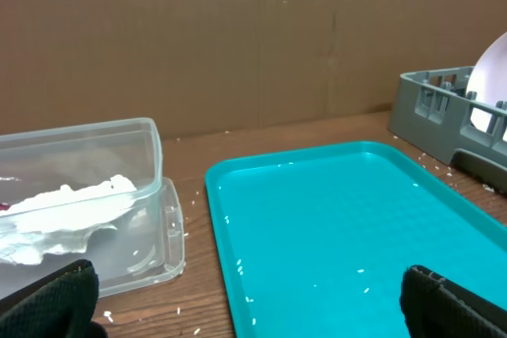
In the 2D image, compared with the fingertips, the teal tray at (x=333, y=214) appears higher.
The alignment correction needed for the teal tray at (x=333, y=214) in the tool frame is 0.10 metres to the right and 0.15 metres down.
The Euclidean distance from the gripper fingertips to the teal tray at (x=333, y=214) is 0.31 metres.
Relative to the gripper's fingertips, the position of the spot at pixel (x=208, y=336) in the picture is lower.
